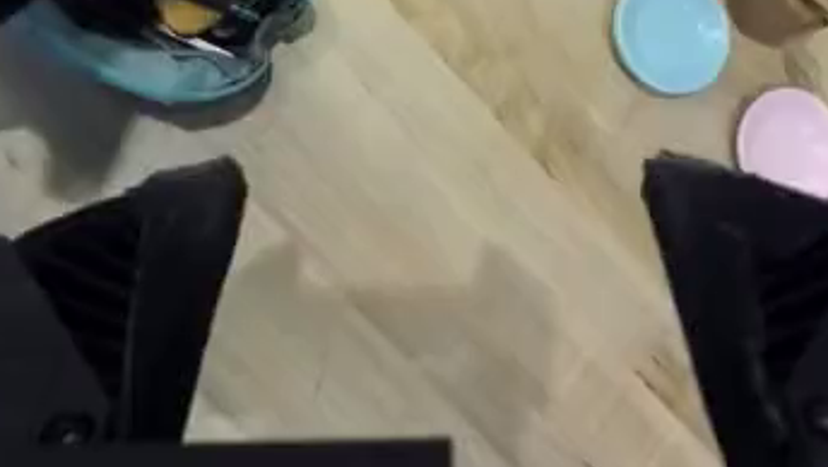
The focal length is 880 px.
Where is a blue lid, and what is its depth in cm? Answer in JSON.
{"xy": [672, 32], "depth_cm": 55.6}
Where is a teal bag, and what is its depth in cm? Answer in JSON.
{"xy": [164, 73], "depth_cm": 42.4}
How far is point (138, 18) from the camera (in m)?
0.46
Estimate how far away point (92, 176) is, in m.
0.47
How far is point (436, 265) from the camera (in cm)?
51.1
